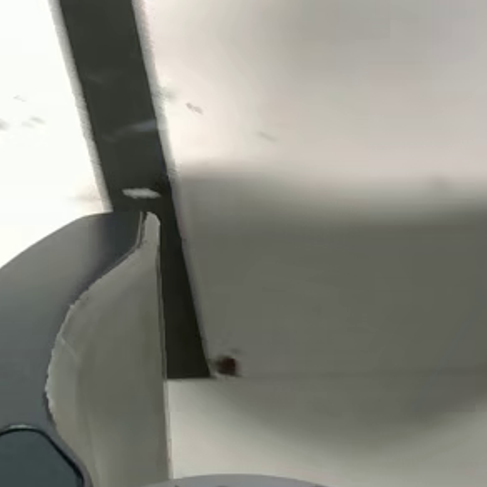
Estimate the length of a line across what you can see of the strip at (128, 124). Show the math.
Physical size ~ 1.8 cm
Endpoints: (91, 134), (156, 118)
Size in the image = sqrt((156 - 91)**2 + (134 - 118)**2) = 67 px
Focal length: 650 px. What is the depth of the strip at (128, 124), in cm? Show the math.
Distance from the camera = focal length * physical size / size in the image = 650 * 1.8 / 67 = 17.5 cm
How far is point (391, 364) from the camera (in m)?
0.198
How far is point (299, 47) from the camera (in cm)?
15.1
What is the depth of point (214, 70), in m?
0.157
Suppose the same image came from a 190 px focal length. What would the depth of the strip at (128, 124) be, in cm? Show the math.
Distance from the camera = focal length * physical size / size in the image = 190 * 1.8 / 67 = 5.1 cm
